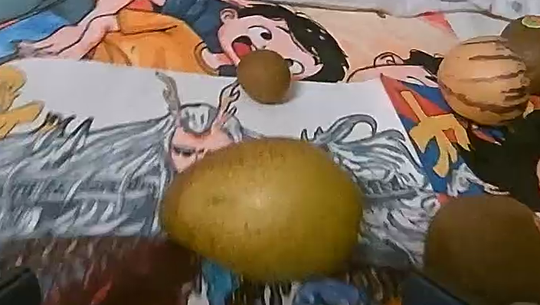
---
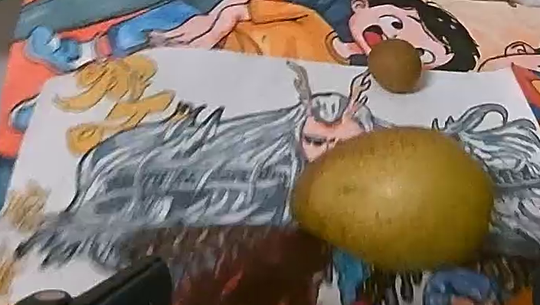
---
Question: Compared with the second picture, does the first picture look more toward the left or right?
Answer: Right

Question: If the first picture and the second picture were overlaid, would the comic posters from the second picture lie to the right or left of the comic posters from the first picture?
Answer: Right

